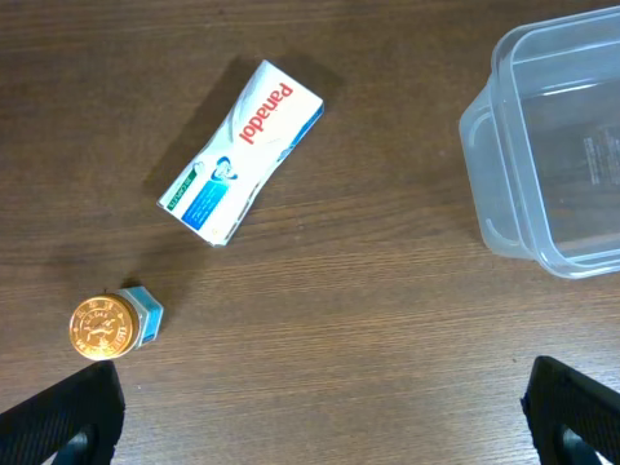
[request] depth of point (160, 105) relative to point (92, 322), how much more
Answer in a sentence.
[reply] With point (92, 322) set to zero depth, point (160, 105) sits at 66 mm.
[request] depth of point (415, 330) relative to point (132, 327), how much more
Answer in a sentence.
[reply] With point (132, 327) set to zero depth, point (415, 330) sits at 47 mm.
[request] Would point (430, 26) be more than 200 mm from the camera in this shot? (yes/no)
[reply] yes
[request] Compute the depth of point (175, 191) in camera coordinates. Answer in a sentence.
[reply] In this image, the depth of point (175, 191) is roughly 280 mm.
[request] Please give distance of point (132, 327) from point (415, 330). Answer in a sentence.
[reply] Point (132, 327) and point (415, 330) are 187 mm apart.
